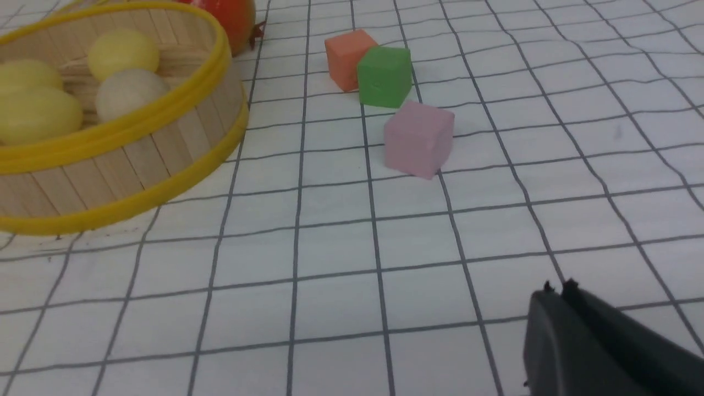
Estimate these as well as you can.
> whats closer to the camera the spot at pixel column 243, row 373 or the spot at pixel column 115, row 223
spot at pixel column 243, row 373
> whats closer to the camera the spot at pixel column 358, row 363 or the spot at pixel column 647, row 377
spot at pixel column 647, row 377
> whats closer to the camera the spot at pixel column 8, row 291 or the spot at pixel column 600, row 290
spot at pixel column 600, row 290
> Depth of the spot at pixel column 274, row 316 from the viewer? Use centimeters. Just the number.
28.7
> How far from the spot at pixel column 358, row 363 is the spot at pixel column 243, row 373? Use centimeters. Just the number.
6.1
